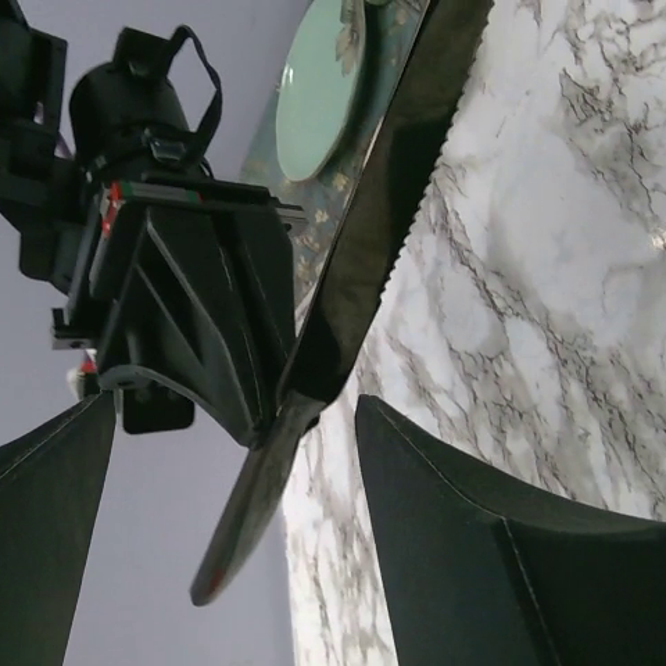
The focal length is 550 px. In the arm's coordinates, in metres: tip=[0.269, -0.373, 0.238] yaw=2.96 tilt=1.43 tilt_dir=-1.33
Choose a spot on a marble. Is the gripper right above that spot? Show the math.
Marble: at (533, 336)
Where the gripper would land: (240, 408)
Gap right in the image ≈ -0.100 m (measured in the arm's xy plane; from this camera angle, the point appears right of the landing spot)
Gap up in the image ≈ 0.062 m
Image right, in the arm's axes = (cos(yaw), sin(yaw)) = (cos(2.96), sin(2.96)) = (-0.984, 0.181)
Image up, in the arm's axes = (-sin(yaw), cos(yaw)) = (-0.181, -0.984)
Move = gap right × image right + gap up × image up = -0.100 × (-0.984, 0.181) + 0.062 × (-0.181, -0.984) = (0.087, -0.079) m
New position = tip + move = (0.269, -0.373) + (0.087, -0.079) = (0.356, -0.452) m
Length of the move = √(0.087² + (-0.079)²) = 0.118 m
Lined up (within 0.02 m)? 0.118 ≥ 0.02, so no
